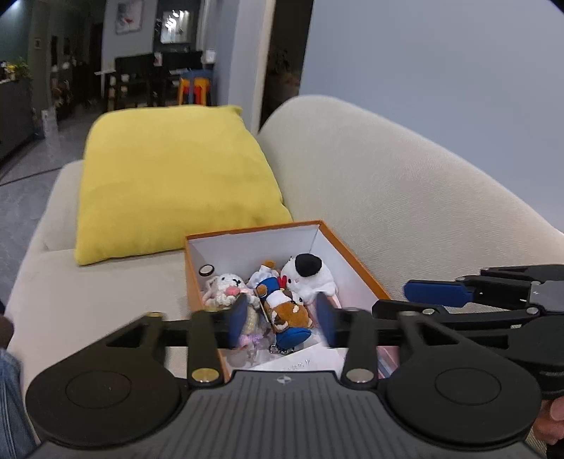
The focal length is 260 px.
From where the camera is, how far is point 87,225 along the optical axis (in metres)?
0.370

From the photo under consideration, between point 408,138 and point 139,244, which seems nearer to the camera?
point 408,138

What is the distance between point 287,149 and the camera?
0.578m

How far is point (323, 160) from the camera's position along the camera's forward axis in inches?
18.40

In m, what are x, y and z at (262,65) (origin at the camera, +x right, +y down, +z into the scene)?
(-0.147, -1.248, 1.654)

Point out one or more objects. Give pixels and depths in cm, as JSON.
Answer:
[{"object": "orange box", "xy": [349, 252], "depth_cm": 34.2}, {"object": "calico plush", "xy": [287, 313], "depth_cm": 30.2}]

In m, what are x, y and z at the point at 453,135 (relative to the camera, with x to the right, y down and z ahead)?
(0.364, -0.211, 0.446)

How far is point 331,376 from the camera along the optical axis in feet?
0.197

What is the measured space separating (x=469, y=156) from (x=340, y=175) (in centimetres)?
29.1

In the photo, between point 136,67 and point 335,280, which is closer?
point 335,280

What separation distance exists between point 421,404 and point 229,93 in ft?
6.764

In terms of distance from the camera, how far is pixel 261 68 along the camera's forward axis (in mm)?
1669

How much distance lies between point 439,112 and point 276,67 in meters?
2.599

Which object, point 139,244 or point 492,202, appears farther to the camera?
point 139,244

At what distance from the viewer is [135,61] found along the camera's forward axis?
5.916 ft

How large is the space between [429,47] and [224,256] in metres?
0.619

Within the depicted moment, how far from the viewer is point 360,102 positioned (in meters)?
0.685

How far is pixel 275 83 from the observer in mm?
2500
